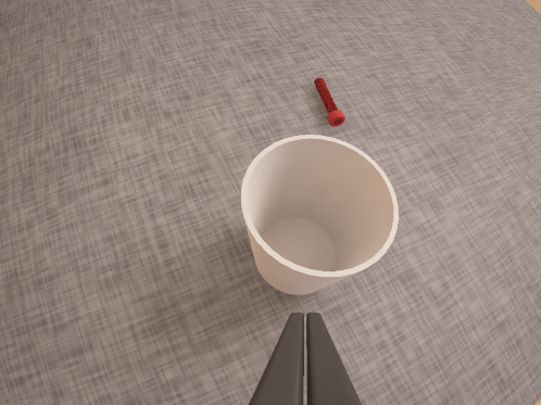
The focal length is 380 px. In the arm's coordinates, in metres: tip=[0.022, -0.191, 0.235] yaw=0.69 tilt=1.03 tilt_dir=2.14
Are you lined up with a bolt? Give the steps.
Bolt: pixel (332, 113)
Going straight down, the gripper lands at: (265, 359)
Offset right in the picture ~ 0.050 m
Offset up in the picture ~ 0.210 m
Picture right, in the arm's axes = (cos(yaw), sin(yaw)) = (cos(0.69), sin(0.69)) = (0.771, 0.637)
Picture up, in the arm's axes = (-sin(yaw), cos(yaw)) = (-0.637, 0.771)
Move = offset right * picture right + offset up * picture up = 0.050 * (0.771, 0.637) + 0.210 * (-0.637, 0.771) = (-0.095, 0.194) m
Goal = tip + move = (0.022, -0.191) + (-0.095, 0.194) = (-0.073, 0.003) m
Length of the move = sqrt((-0.095)**2 + 0.194**2) = 0.216 m
Lined up (within 0.02 m)? 0.216 >= 0.02, so no
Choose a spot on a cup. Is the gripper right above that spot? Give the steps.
Cup: pixel (316, 212)
Going straight down, the gripper lands at: (265, 359)
Offset right in the picture ~ 0.032 m
Offset up in the picture ~ 0.107 m
Picture right, in the arm's axes = (cos(yaw), sin(yaw)) = (cos(0.69), sin(0.69)) = (0.771, 0.637)
Picture up, in the arm's axes = (-sin(yaw), cos(yaw)) = (-0.637, 0.771)
Move = offset right * picture right + offset up * picture up = 0.032 * (0.771, 0.637) + 0.107 * (-0.637, 0.771) = (-0.043, 0.103) m
Goal = tip + move = (0.022, -0.191) + (-0.043, 0.103) = (-0.021, -0.088) m
Length of the move = sqrt((-0.043)**2 + 0.103**2) = 0.112 m
Lined up (within 0.02 m)? 0.112 >= 0.02, so no
